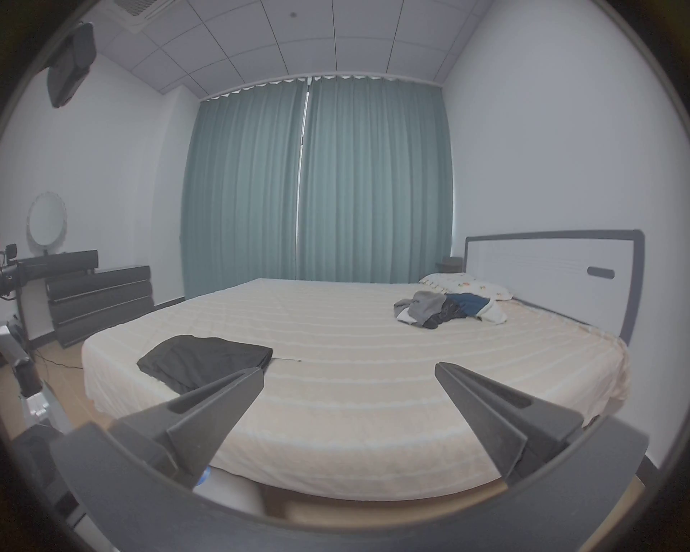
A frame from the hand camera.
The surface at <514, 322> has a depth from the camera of 0.65 m.
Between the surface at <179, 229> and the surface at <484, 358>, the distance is 2.98 m.
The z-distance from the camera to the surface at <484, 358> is 0.43 m.
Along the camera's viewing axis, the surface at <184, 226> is 1.85 m out.
